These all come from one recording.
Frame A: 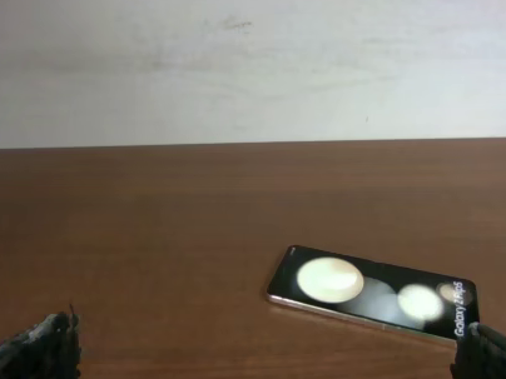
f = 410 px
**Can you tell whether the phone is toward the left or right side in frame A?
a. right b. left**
a. right

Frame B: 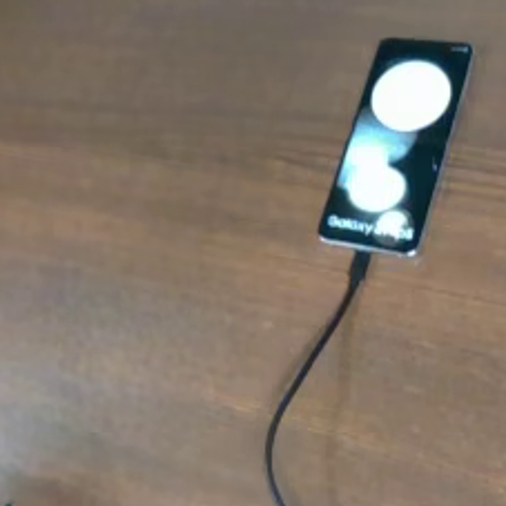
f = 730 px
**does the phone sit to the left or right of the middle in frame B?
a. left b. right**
b. right

